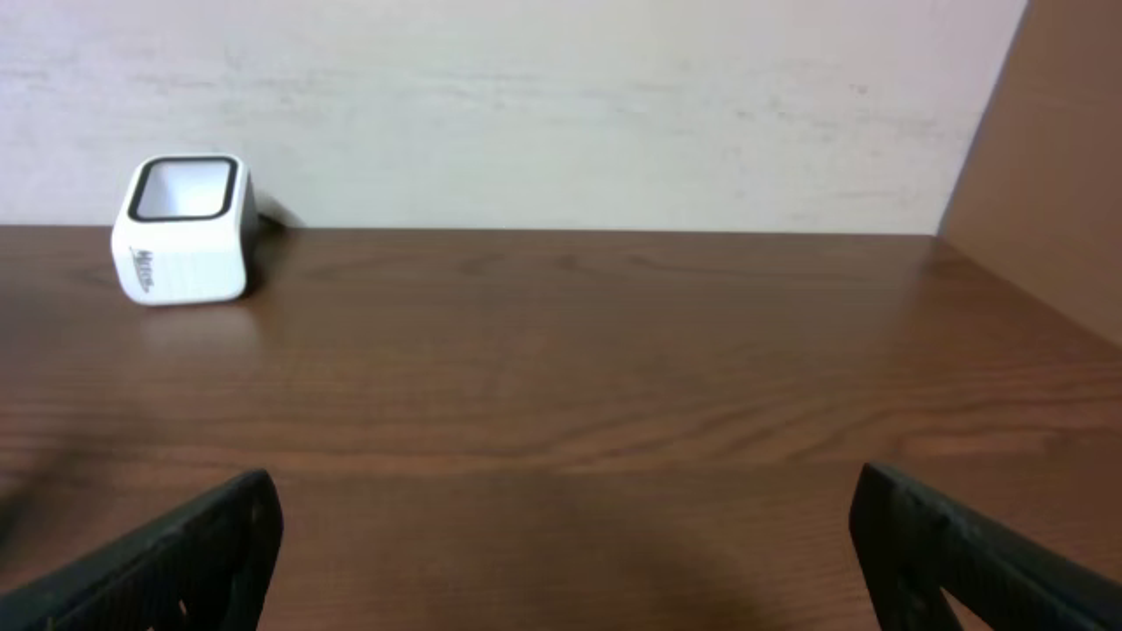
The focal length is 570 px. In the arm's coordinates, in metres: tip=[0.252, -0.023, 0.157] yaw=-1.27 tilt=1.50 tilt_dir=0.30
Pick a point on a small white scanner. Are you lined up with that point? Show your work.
Small white scanner: pixel (181, 232)
Spot straight below the gripper: below the picture
Gap right in the picture ≈ -0.280 m
Gap up in the picture ≈ 0.331 m
Picture right, in the arm's axes = (cos(yaw), sin(yaw)) = (cos(-1.27), sin(-1.27)) = (0.296, -0.955)
Picture up, in the arm's axes = (-sin(yaw), cos(yaw)) = (0.955, 0.296)
Move = gap right × picture right + gap up × picture up = -0.280 × (0.296, -0.955) + 0.331 × (0.955, 0.296) = (0.233, 0.365) m
Goal = tip + move = (0.252, -0.023) + (0.233, 0.365) = (0.485, 0.342) m
Distance to move = √(0.233² + 0.365²) = 0.433 m
Lined up (within 0.02 m)? 0.433 ≥ 0.02, so no
